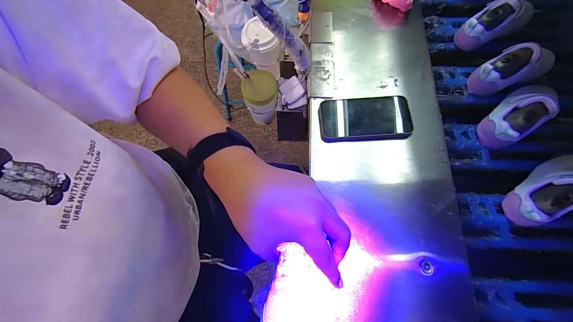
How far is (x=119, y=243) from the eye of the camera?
24.5 centimetres

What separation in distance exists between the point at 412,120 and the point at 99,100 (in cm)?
46.1

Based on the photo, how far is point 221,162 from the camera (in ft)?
0.80

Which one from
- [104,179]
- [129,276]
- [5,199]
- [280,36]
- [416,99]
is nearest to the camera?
[5,199]

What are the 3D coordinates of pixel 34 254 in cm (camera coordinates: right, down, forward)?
(-18.1, 6.7, 17.7)

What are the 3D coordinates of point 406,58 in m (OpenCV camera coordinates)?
(0.253, -0.214, 0.518)

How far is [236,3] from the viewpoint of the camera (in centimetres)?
71.4

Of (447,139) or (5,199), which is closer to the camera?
(5,199)

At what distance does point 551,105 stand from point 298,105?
43.3 cm

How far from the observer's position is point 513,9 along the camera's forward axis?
0.50 meters

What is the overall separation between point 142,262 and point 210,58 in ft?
4.96

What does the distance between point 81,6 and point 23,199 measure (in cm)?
16.1

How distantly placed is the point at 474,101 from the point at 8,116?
687mm

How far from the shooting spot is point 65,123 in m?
0.20

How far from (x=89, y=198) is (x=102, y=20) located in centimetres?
15.9

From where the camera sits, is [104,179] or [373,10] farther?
[373,10]

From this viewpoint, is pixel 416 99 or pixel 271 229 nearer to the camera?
pixel 271 229

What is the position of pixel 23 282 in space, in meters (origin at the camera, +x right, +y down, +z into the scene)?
(-0.183, 0.085, 0.172)

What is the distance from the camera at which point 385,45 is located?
0.53 m

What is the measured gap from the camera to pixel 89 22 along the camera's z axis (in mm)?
214

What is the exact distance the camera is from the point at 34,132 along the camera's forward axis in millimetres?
180

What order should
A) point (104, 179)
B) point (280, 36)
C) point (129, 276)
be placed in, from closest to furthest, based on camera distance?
point (104, 179), point (129, 276), point (280, 36)

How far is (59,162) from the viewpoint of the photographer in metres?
0.20
